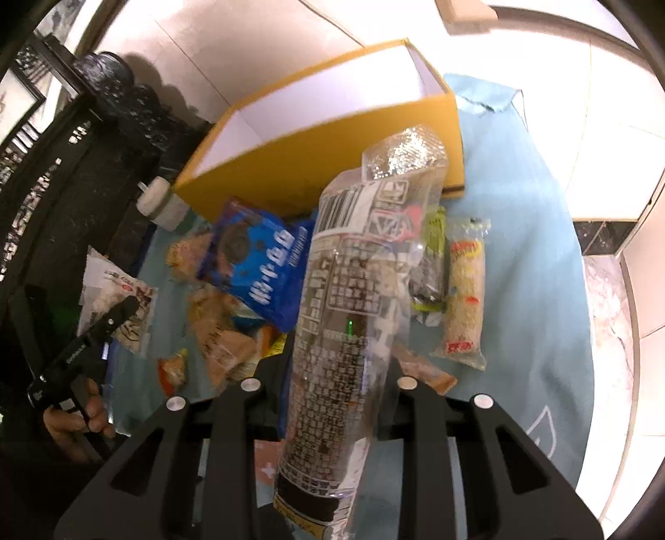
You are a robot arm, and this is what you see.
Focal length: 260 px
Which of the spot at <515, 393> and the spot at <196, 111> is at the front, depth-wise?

the spot at <515, 393>

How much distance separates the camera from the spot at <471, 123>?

about 0.306 m

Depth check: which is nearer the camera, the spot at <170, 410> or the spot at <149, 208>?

the spot at <170, 410>

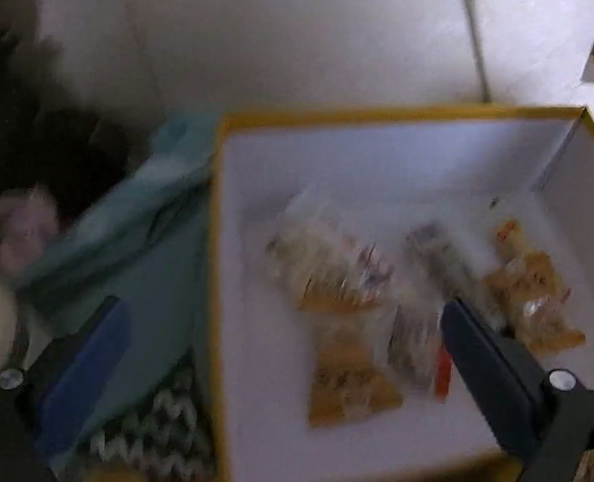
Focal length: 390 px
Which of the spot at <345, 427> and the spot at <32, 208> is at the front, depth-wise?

the spot at <345, 427>

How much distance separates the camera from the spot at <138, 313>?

about 0.285 m

